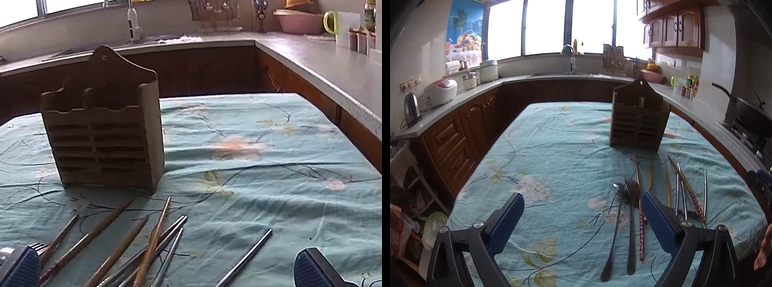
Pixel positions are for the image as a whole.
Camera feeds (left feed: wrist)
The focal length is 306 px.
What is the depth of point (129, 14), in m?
1.59
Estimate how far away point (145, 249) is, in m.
0.28
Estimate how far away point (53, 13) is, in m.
1.78
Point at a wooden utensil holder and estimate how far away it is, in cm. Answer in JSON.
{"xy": [107, 132], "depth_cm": 34.1}
